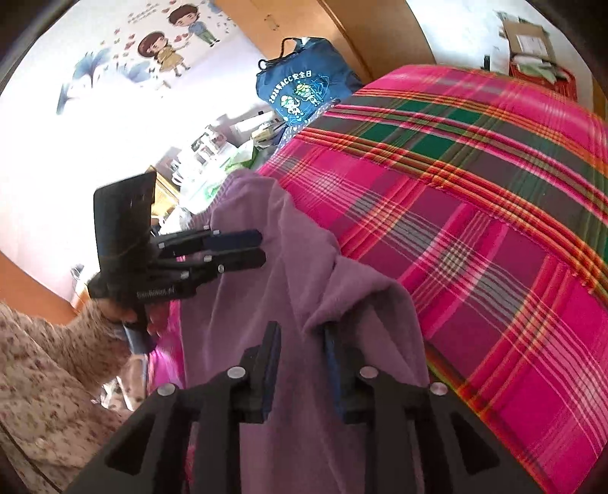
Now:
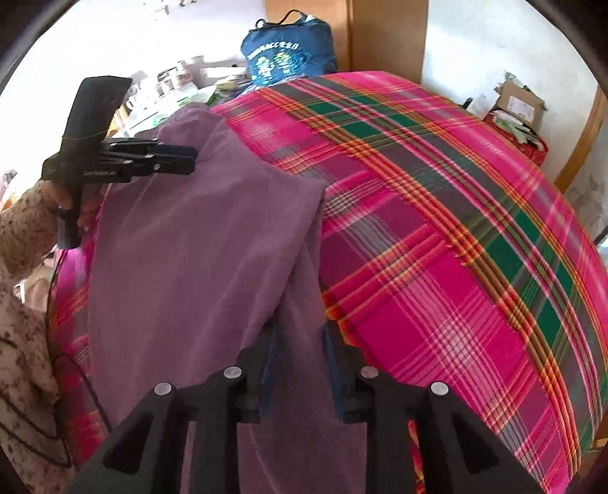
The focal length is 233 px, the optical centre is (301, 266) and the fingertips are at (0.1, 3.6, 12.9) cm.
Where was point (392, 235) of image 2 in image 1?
[520, 286]
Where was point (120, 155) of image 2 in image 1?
[173, 265]
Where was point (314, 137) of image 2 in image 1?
[388, 174]
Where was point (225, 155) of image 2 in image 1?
[293, 228]
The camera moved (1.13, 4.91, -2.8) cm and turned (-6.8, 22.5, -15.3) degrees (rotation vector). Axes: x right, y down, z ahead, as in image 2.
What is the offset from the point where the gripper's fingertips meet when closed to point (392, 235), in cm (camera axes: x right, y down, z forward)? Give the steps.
In image 1: (520, 286)
Lens distortion: too large to triangulate
Depth ≈ 16.3 cm
Right of the camera ≈ 6.7 cm
Down from the camera ≈ -2.4 cm
From the fingertips = (right, down, depth) − fingertips = (6.7, -2.4, 16.3) − (0.1, 3.6, 12.9) = (6.6, -6.0, 3.4) cm
Is that point where the fingertips would close? no
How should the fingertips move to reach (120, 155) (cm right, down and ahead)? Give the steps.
In image 1: (173, 265)
Lens distortion: too large to triangulate
Depth ≈ 14.8 cm
Right of the camera ≈ -16.8 cm
Down from the camera ≈ -10.3 cm
From the fingertips = (right, down, depth) − fingertips = (-16.8, -10.3, 14.8) − (0.1, 3.6, 12.9) = (-16.9, -13.9, 1.9) cm
Is that point where the fingertips would close? no
